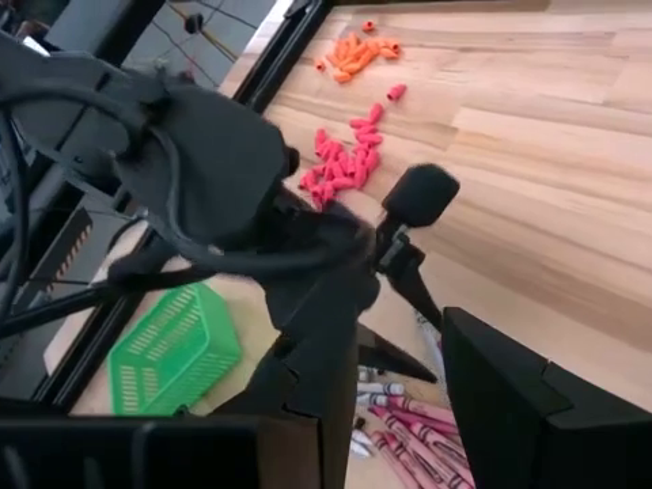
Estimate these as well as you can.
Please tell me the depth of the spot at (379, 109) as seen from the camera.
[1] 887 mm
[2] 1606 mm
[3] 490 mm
3

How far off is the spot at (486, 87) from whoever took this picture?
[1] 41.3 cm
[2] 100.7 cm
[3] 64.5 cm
1

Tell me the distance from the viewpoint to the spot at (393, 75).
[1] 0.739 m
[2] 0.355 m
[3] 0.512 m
3

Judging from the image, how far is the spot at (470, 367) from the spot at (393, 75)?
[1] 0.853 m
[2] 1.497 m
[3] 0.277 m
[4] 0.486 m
4

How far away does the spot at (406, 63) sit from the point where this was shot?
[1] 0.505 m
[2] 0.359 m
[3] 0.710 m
1

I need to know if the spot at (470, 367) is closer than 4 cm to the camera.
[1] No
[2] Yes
1

